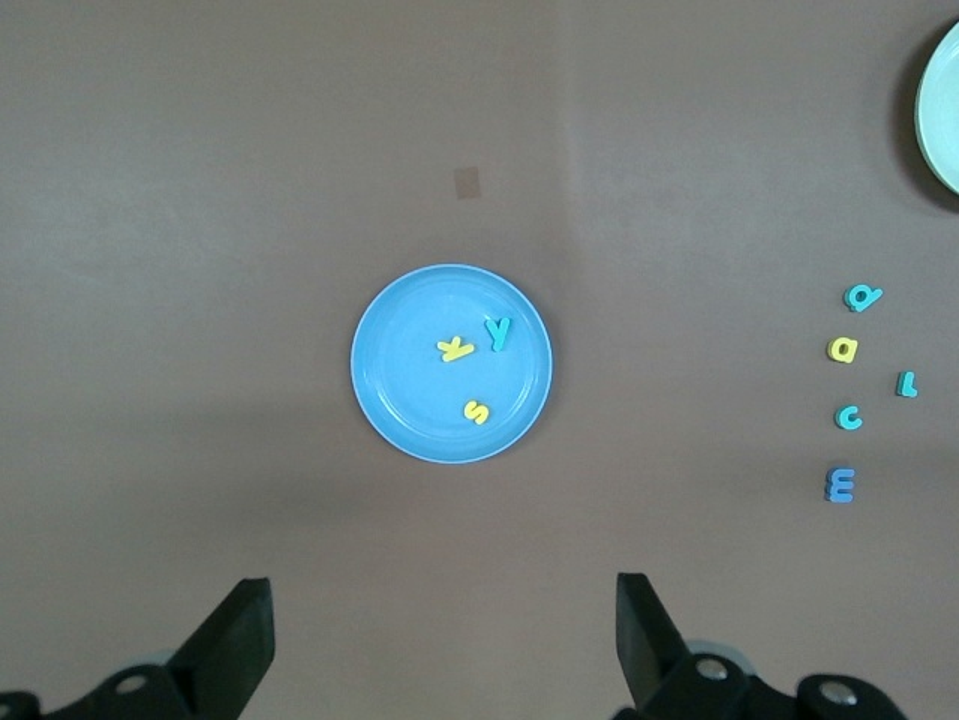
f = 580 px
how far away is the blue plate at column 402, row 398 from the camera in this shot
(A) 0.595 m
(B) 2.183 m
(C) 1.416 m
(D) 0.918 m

A

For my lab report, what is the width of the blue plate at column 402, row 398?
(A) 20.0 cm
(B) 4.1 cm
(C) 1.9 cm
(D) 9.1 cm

A

